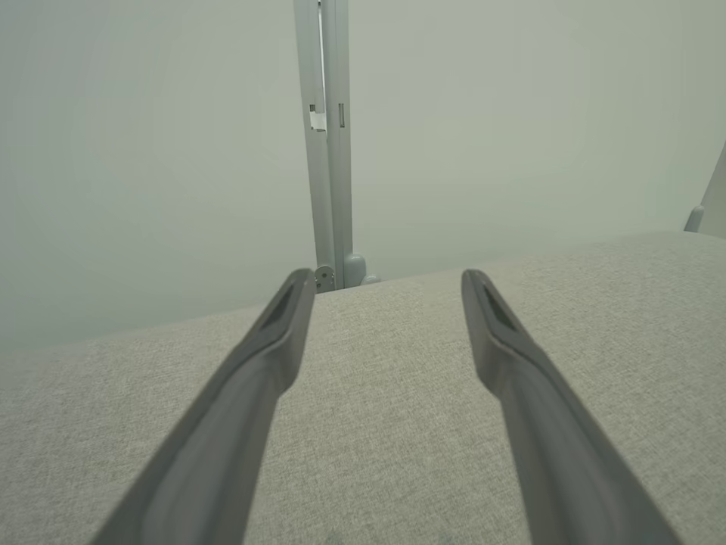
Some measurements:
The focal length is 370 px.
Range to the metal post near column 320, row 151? 568mm
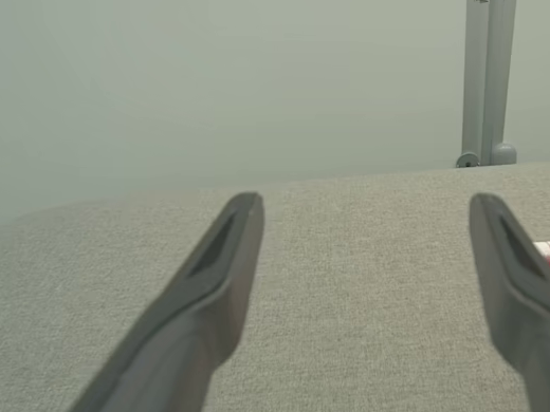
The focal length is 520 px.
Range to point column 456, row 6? 663mm
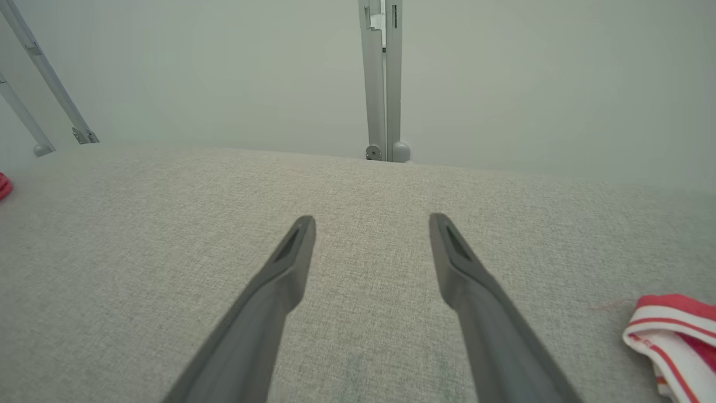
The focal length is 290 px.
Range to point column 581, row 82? 472mm
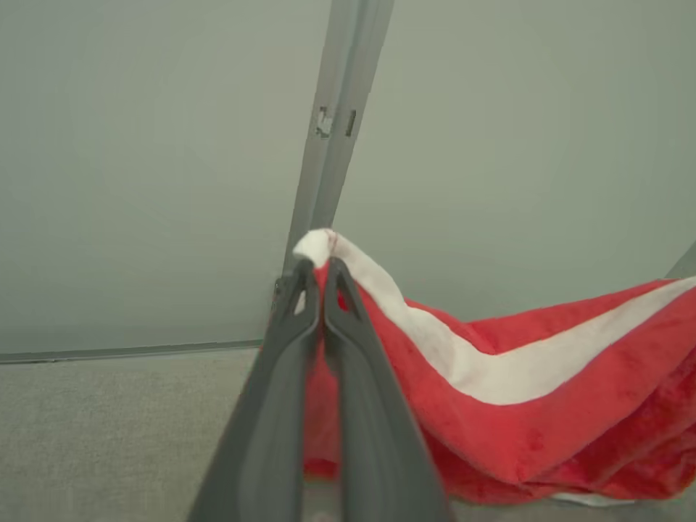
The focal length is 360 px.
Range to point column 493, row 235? 654mm
